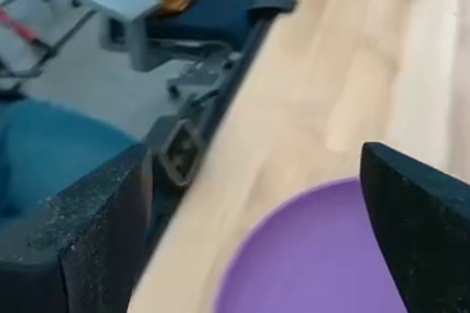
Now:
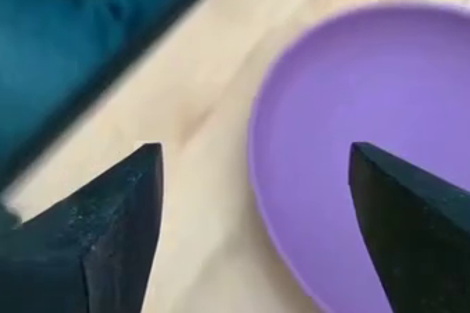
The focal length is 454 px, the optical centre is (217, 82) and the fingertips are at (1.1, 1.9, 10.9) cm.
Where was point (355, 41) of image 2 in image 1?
[289, 233]
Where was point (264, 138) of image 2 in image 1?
out of view
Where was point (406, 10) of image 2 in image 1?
[325, 191]
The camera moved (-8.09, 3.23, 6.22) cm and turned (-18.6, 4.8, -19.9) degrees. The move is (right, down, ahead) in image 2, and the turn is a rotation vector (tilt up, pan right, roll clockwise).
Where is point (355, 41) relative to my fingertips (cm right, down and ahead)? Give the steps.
In image 1: (289, 233)
Lens distortion: small
Without the rotation = (289, 233) rotated by (18.6, -4.8, 19.9) degrees = (220, 91)
Disparity in x = 220 - 355 = -135 px
Pixels from centre = 220 - 217 = 3 px
Depth = (focal length * move right - pixels from centre * move ahead) / disparity = (454 * (-8.09) - 3 * 6.22) / (-135) = (-3672.86 - 18.66) / (-135) = -3691.52 / (-135) = 27.3 cm
Right of the camera = (x - centre x) * depth / focal length = (355 - 217) * 27.3 / 454 = 8.3 cm
Down from the camera = (y - centre y) * depth / focal length = (41 - 82) * 27.3 / 454 = -2.5 cm
Offset = (right, down, depth) - fingertips = (8.3, -2.5, 27.3) - (1.1, 1.9, 10.9) = (7.2, -4.4, 16.4) cm
Between the fingers? no
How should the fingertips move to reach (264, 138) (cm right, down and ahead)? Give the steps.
In image 1: out of view, so can't triangulate
Depth by eye: about 23.9 cm
Right of the camera = (x - centre x) * depth / focal length = (264 - 217) * 23.9 / 454 = 2.5 cm
Down from the camera = (y - centre y) * depth / focal length = (138 - 82) * 23.9 / 454 = 2.9 cm
Offset = (right, down, depth) - fingertips = (2.5, 2.9, 23.9) - (1.1, 1.9, 10.9) = (1.4, 1.0, 13.0) cm
Between the fingers? no
